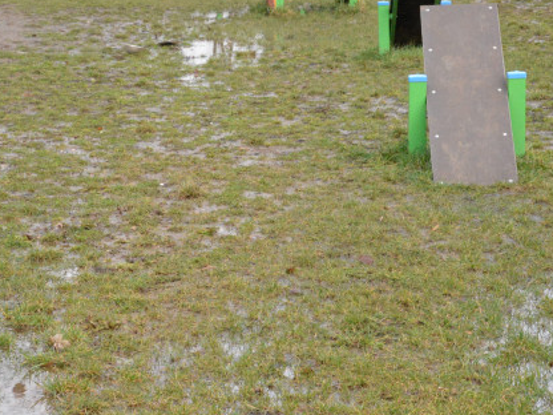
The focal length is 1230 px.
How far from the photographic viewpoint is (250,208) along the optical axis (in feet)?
22.2

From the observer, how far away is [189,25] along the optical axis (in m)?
15.0

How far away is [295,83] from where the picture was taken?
10.7m

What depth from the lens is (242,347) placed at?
4803 mm

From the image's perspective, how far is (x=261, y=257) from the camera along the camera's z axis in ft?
19.3

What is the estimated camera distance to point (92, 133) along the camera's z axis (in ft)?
29.1

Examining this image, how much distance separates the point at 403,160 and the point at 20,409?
3.94 meters

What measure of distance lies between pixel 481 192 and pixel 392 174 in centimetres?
61

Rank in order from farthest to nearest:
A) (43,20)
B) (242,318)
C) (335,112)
(43,20) > (335,112) > (242,318)

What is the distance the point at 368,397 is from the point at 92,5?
13.8m

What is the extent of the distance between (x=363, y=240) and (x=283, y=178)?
54.4 inches

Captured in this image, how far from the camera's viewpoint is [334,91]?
10299 millimetres

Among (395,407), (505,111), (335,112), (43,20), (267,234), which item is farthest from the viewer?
(43,20)

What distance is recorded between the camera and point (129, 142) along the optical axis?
8.56 metres

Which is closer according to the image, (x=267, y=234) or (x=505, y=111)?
(x=267, y=234)

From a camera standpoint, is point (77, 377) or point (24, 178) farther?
point (24, 178)

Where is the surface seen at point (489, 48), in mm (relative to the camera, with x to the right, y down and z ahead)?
(1311, -982, 7750)

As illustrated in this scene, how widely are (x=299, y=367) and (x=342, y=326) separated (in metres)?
0.45

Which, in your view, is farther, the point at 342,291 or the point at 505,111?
the point at 505,111

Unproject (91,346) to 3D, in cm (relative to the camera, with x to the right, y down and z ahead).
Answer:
(-73, 54, 481)

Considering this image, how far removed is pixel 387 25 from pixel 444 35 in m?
4.18

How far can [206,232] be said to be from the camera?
6334mm

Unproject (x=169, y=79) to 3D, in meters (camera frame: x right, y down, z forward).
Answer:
(-0.97, -1.17, 11.19)
